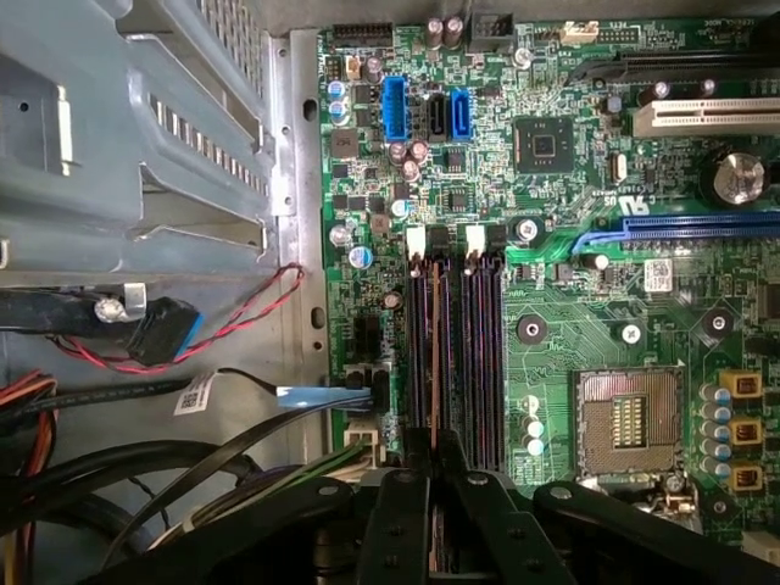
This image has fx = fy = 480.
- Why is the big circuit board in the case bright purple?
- It's green, not purple.
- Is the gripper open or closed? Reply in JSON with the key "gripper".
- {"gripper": "closed"}
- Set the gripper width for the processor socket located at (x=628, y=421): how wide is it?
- About 4.2 cm.
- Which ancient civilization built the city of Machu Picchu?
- The Inca civilization built Machu Picchu.
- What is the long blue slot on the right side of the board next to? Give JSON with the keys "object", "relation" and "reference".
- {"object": "long blue slot", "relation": "next to", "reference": "large round silver-topped capacitor"}
